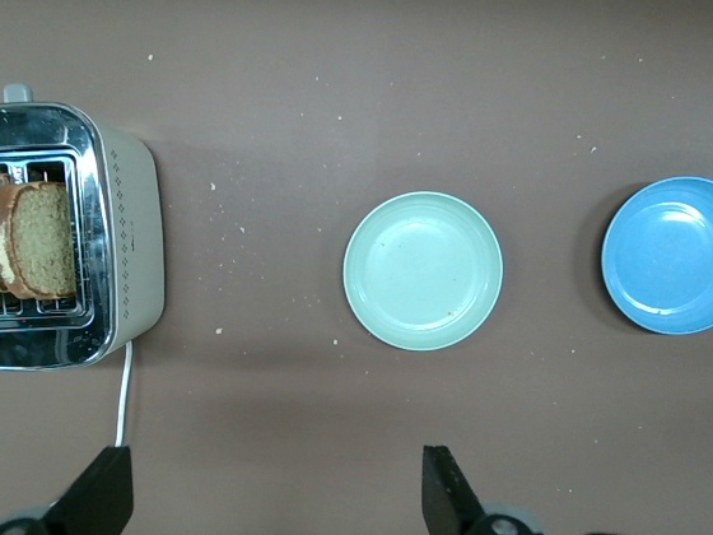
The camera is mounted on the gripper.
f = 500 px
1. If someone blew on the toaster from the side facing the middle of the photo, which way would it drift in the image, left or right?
Left
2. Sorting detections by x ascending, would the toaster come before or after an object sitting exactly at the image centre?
Before
